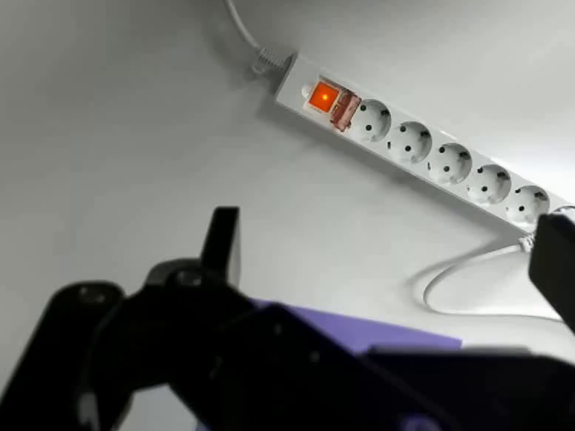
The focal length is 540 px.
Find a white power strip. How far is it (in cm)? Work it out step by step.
Position in the image: (325, 98)
Opposite edges: (411, 173), (435, 127)
Size in pixels = sqrt((435 - 411)^2 + (173 - 127)^2) = 52 px
Real size: about 4.6 cm
Distance = focal length * real size / size in pixels = 540 * 4.6 / 52 = 47.8 cm
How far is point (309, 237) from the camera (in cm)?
55.0
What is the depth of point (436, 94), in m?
0.511
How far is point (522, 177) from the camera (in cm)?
49.9
